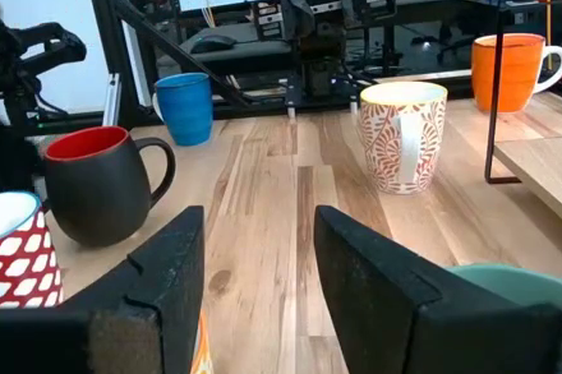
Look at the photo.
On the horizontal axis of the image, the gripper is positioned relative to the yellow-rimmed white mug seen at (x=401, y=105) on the left.
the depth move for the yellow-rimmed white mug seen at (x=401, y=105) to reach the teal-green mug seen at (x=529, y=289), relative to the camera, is closer
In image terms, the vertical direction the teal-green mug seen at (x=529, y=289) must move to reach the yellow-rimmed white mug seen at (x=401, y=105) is up.
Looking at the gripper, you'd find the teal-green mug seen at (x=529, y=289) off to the right in this shot.
